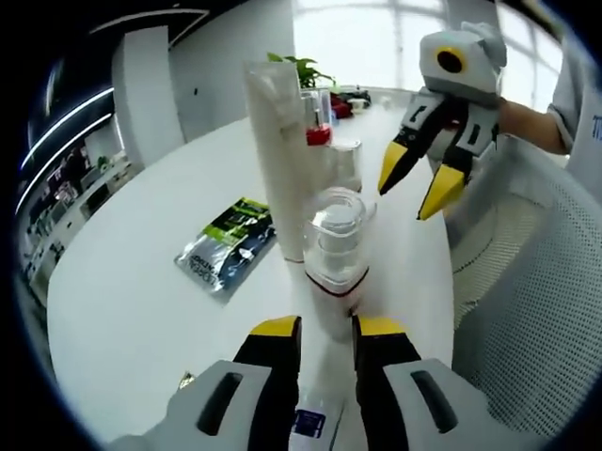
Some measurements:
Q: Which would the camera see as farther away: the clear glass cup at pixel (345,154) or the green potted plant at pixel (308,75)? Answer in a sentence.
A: Of the two, the clear glass cup at pixel (345,154) and the green potted plant at pixel (308,75), the farther is the green potted plant.
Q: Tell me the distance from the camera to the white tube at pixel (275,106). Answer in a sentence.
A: From where the picture was taken, the white tube at pixel (275,106) is about 9.2 centimetres away.
